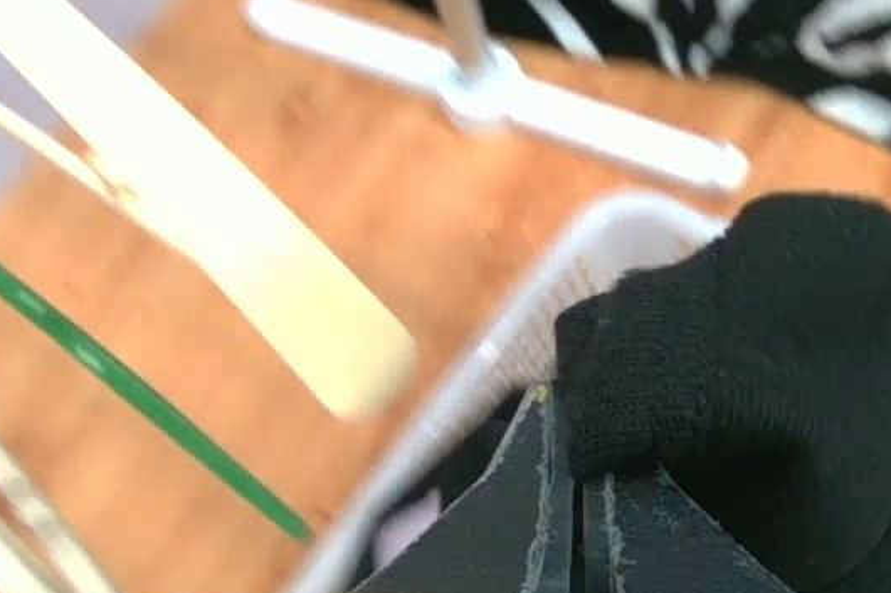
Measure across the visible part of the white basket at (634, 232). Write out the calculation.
Physical size ≈ 27.9 cm
Edges: (316, 541), (673, 201)
Apparent size = sqrt((673 - 316)^2 + (541 - 201)^2) = 493 px
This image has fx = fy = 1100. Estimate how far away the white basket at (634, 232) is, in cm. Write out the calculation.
Depth = focal length * physical size / apparent size = 1100 * 27.9 / 493 = 62.3 cm
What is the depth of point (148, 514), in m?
0.639
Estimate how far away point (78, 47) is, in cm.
21.3
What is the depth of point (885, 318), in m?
0.145
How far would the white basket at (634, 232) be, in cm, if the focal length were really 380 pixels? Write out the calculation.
Depth = focal length * physical size / apparent size = 380 * 27.9 / 493 = 21.5 cm
